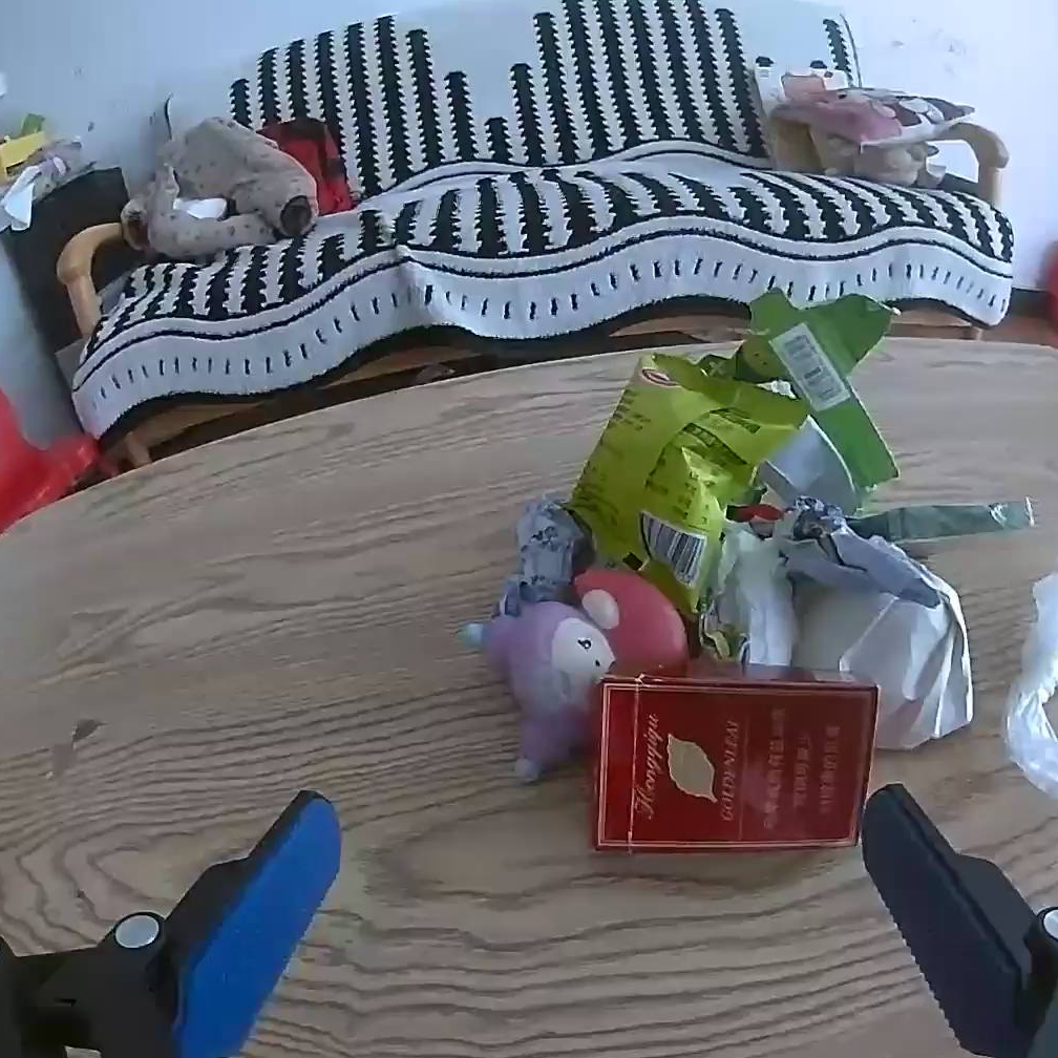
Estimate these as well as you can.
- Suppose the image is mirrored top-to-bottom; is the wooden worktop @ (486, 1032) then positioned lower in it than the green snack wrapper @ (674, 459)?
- no
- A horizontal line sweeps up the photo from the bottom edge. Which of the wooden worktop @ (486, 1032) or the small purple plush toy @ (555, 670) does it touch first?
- the wooden worktop
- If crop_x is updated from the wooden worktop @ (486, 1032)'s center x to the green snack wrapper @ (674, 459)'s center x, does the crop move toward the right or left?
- right
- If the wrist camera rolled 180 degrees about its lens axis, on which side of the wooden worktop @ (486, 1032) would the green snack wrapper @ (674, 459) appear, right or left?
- left
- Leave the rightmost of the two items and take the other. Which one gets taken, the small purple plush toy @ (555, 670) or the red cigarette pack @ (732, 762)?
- the small purple plush toy
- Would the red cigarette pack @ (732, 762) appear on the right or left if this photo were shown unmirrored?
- right
